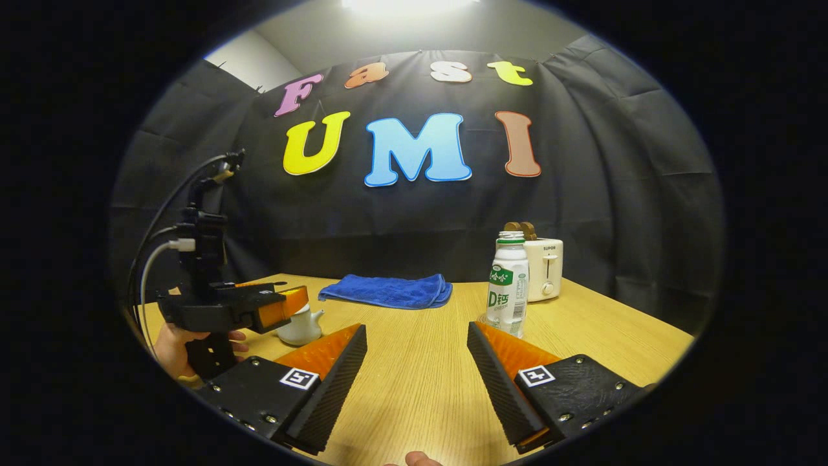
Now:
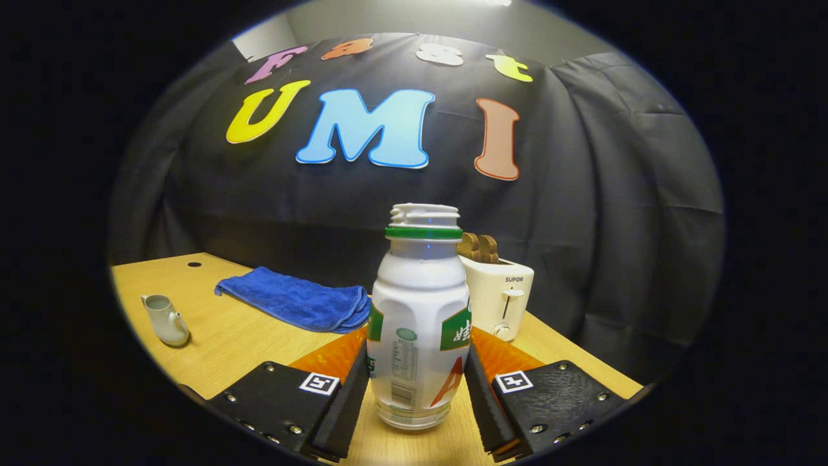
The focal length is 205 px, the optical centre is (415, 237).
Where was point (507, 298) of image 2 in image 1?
[547, 261]
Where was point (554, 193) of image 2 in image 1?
[571, 180]
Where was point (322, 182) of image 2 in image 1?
[391, 199]
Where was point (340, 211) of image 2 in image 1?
[413, 220]
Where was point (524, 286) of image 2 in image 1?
[557, 252]
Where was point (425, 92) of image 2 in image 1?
[454, 114]
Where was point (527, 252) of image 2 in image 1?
[559, 231]
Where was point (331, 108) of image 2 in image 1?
[381, 137]
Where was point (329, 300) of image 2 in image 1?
[420, 286]
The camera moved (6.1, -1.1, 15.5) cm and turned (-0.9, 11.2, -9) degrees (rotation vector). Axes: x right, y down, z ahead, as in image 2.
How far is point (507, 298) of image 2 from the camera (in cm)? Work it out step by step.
Match in image 1: (547, 261)
Lens distortion: too large to triangulate
Estimated depth ≈ 27.9 cm
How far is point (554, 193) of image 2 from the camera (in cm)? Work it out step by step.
Match in image 1: (571, 180)
Lens distortion: too large to triangulate
Estimated depth ≈ 48.1 cm
